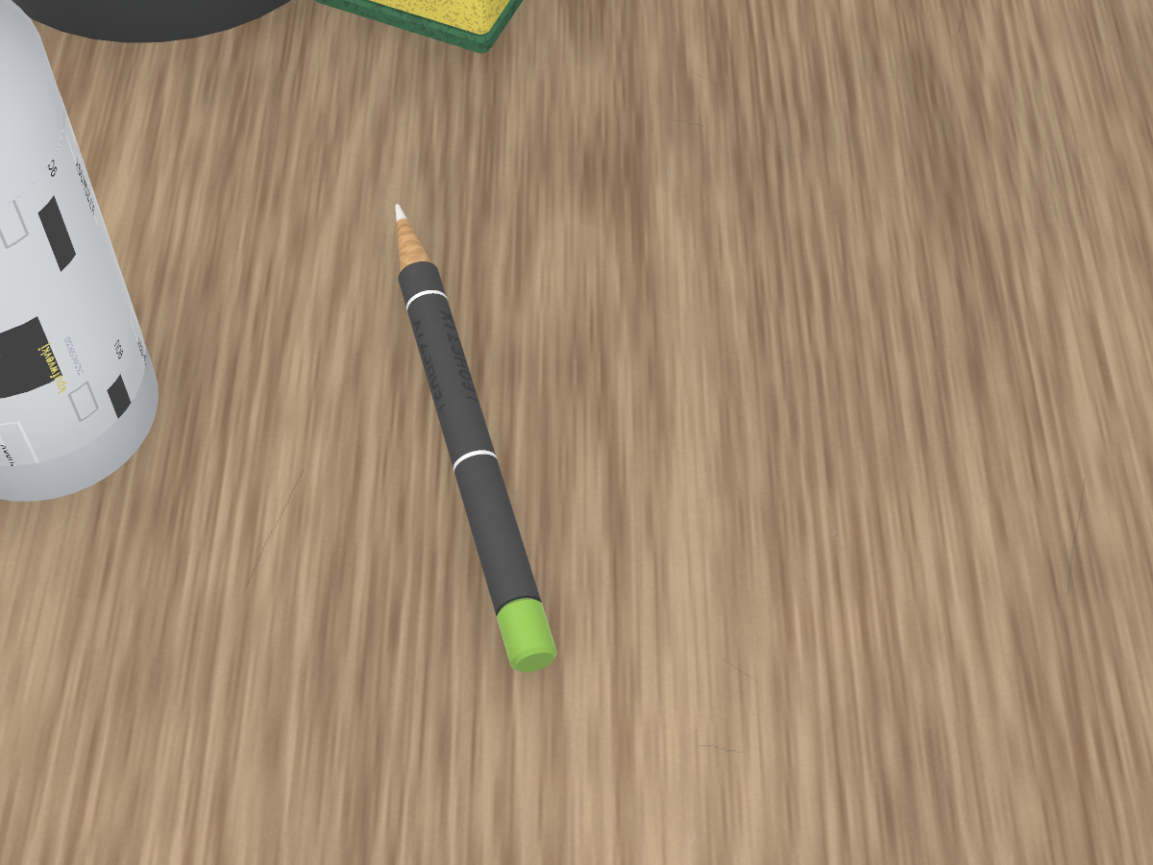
From the camera's point of view, which is nearer: pixel (113, 194) or the pen @ (474, 459)? Tell me briefly.
The pen @ (474, 459) is the nearer one.
Of pixel (508, 11) and pixel (1049, 716), which has the smaller depth? Tell me briefly.
The closer one is pixel (1049, 716).
Find out if pixel (25, 72) is farther than 21 centimetres from the camera
Answer yes or no.
yes
In this picture, how far from the camera is pixel (21, 350)? Tell me briefly.
Its depth is about 32.2 centimetres.
how far away is pixel (525, 605) from the camera in this shot
Tell me briefly.
33.9 centimetres from the camera.
What depth does the camera see pixel (305, 783) at? Tell me briefly.
I'd estimate 32.7 centimetres.
